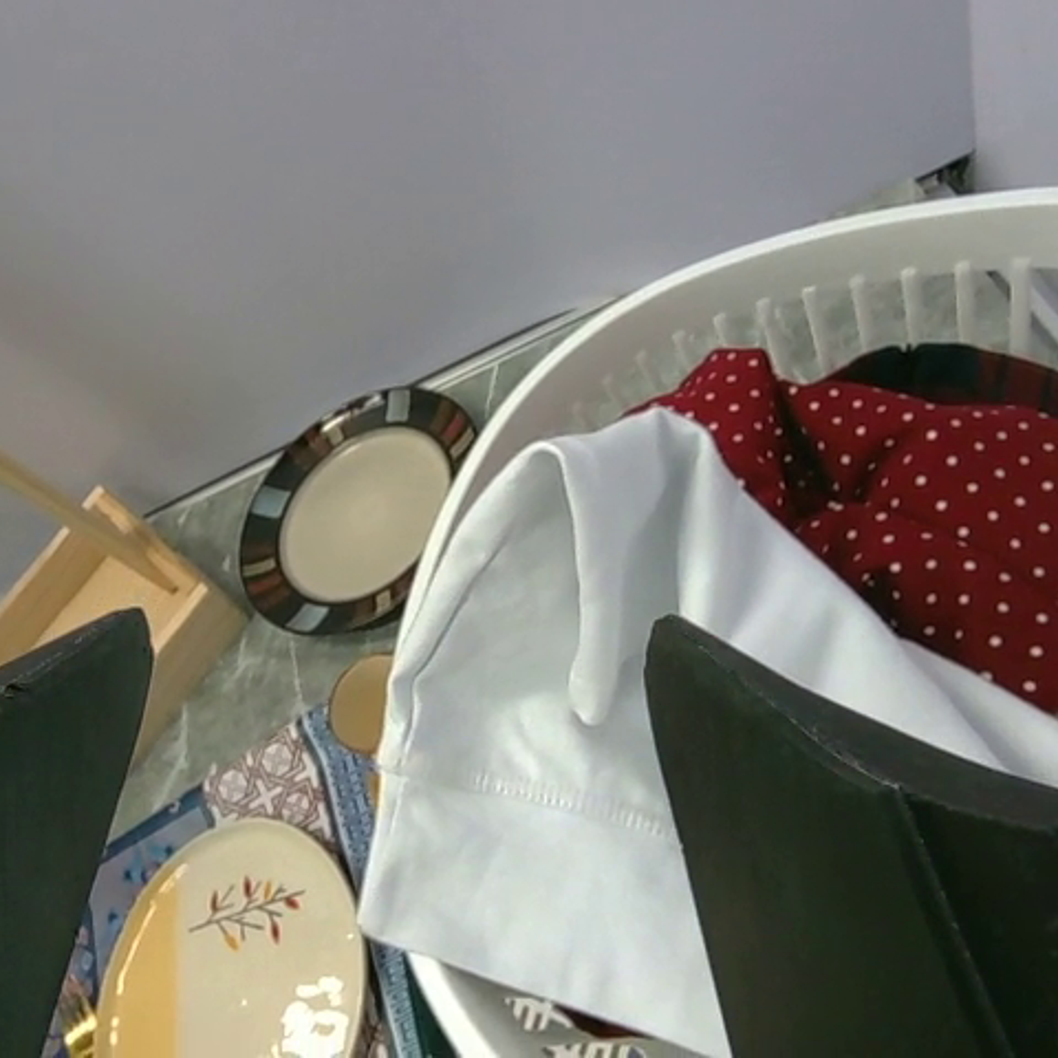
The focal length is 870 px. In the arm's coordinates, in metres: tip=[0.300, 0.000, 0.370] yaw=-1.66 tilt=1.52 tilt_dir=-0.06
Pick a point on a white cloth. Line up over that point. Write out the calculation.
White cloth: pixel (525, 869)
Where the gripper would land: (808, 964)
Offset right in the image: about -0.069 m
Offset up in the image: about 0.016 m
Image right, in the arm's axes = (cos(yaw), sin(yaw)) = (cos(-1.66), sin(-1.66)) = (-0.089, -0.996)
Image up, in the arm's axes = (-sin(yaw), cos(yaw)) = (0.996, -0.089)
Move = offset right * image right + offset up * image up = -0.069 * (-0.089, -0.996) + 0.016 * (0.996, -0.089) = (0.022, 0.067) m
Target = tip + move = (0.300, 0.000) + (0.022, 0.067) = (0.322, 0.067) m
Length of the move = sqrt(0.022^2 + 0.067^2) = 0.071 m
Lined up to begin with (within 0.02 m)? 0.071 >= 0.02, so no
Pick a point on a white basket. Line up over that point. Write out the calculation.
White basket: pixel (799, 296)
Where the gripper would land: (808, 964)
Offset right in the image: about 0.090 m
Offset up in the image: about 0.276 m
Image right, in the arm's axes = (cos(yaw), sin(yaw)) = (cos(-1.66), sin(-1.66)) = (-0.089, -0.996)
Image up, in the arm's axes = (-sin(yaw), cos(yaw)) = (0.996, -0.089)
Move = offset right * image right + offset up * image up = 0.090 * (-0.089, -0.996) + 0.276 * (0.996, -0.089) = (0.267, -0.114) m
Target = tip + move = (0.300, 0.000) + (0.267, -0.114) = (0.567, -0.114) m
Length of the move = sqrt(0.267^2 + (-0.114)^2) = 0.290 m
Lined up to begin with (within 0.02 m)? 0.290 >= 0.02, so no
